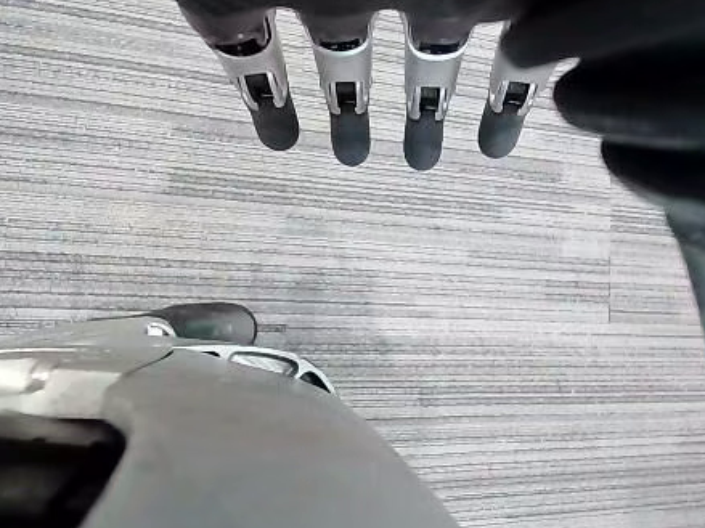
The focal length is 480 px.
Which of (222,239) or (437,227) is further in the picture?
(437,227)

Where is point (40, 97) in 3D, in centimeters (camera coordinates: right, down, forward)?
(-33.2, -18.0, 57.3)

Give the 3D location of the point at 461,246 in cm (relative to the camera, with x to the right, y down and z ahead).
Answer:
(15.0, -2.4, 65.4)

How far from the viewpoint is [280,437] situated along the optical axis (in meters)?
0.121

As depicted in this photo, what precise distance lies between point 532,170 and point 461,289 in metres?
0.207

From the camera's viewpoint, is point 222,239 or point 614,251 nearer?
point 222,239

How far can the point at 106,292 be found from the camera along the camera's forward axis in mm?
568

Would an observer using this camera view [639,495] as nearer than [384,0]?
No

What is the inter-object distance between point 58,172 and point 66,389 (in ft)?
1.669

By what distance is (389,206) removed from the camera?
2.094ft

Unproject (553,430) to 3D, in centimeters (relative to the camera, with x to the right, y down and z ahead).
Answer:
(28.1, 23.4, 65.6)

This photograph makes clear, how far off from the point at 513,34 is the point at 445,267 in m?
0.582

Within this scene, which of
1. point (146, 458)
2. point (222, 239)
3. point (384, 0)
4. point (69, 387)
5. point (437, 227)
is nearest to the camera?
point (384, 0)

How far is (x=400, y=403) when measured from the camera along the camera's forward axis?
617 mm

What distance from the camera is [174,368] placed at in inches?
6.14

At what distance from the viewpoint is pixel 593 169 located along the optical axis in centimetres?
70.9

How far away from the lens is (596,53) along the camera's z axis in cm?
6.5

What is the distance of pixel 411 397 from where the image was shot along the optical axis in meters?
0.620

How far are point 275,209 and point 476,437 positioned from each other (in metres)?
0.393

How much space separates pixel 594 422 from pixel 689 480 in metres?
0.194

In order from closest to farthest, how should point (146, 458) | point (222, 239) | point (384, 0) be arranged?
1. point (384, 0)
2. point (146, 458)
3. point (222, 239)

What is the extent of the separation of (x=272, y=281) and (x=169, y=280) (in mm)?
112

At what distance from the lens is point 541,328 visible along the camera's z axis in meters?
0.666
